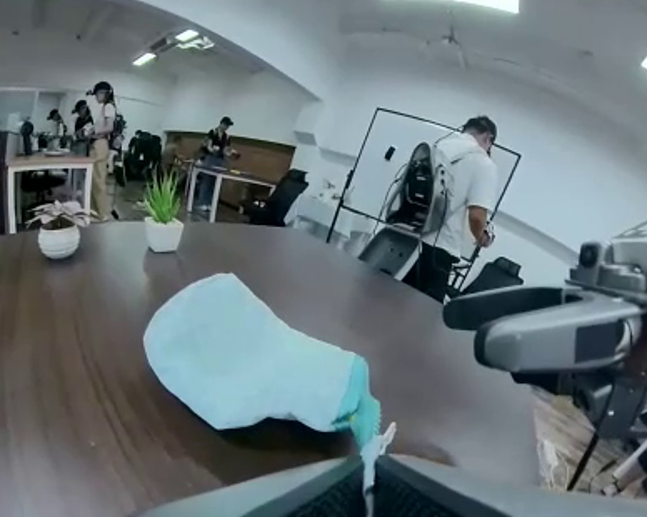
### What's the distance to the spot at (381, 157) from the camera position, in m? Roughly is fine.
2.0

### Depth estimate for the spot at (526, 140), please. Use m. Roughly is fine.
2.1

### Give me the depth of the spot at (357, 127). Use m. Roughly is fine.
3.1

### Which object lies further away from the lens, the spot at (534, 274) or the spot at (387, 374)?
spot at (534, 274)

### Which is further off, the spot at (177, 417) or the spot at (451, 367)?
spot at (451, 367)

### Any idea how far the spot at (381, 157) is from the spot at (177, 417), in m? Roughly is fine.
2.1

